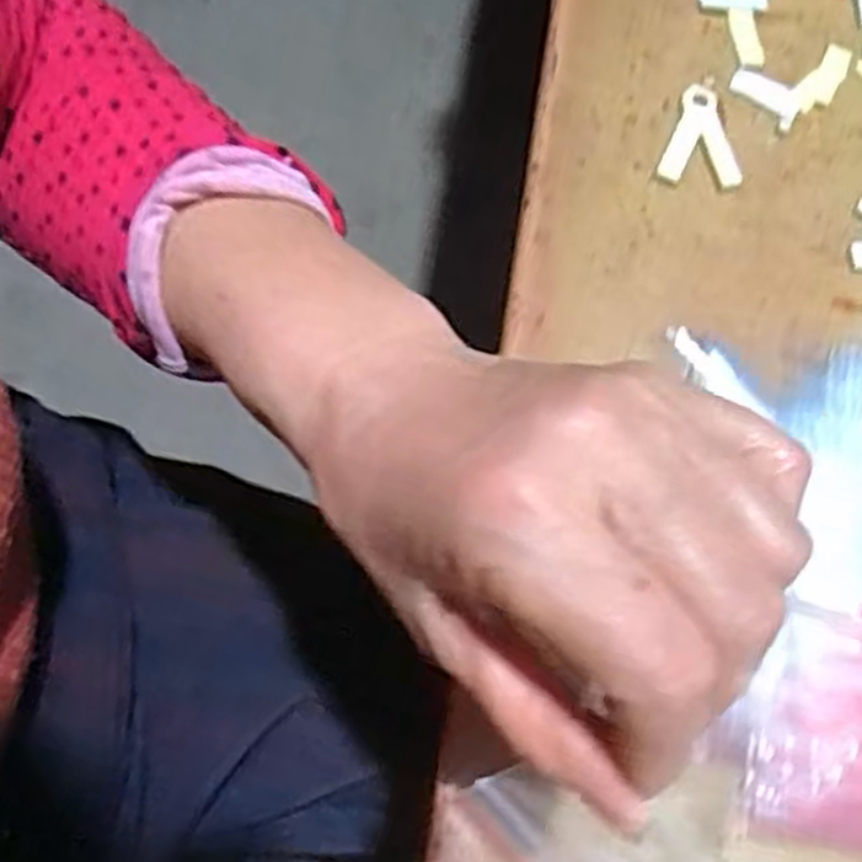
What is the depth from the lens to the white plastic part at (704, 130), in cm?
36.7
